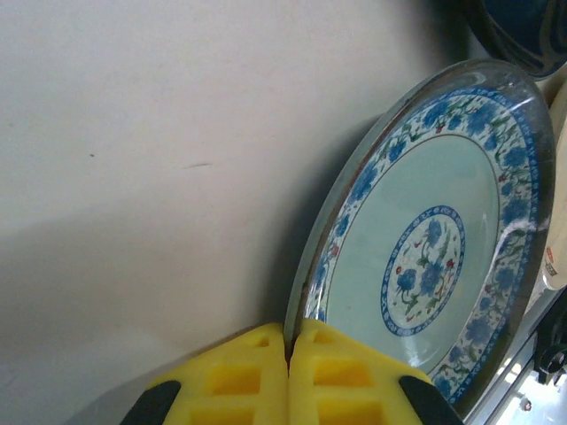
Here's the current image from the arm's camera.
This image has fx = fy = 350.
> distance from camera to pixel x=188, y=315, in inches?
approx. 3.1 inches
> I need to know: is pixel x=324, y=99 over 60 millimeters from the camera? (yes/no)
yes
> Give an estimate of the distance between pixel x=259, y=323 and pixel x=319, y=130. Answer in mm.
approx. 53 millimeters
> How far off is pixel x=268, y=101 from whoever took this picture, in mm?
approx. 80 millimeters
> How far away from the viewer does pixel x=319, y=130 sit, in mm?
approx. 90 millimeters
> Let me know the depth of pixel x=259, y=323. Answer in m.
approx. 0.091 meters
